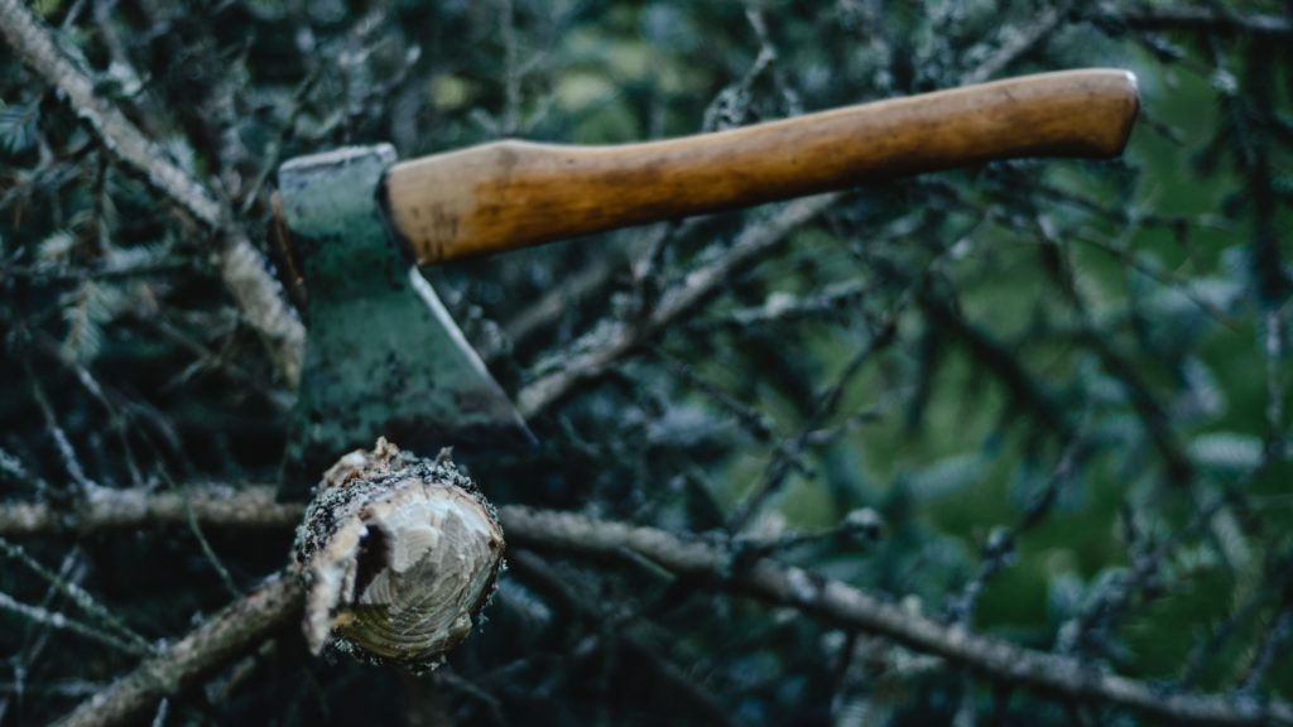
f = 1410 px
The camera sees the axe head at a depth of 57.3 centimeters.
Judging from the image, the axe is about 34.8 centimeters long.
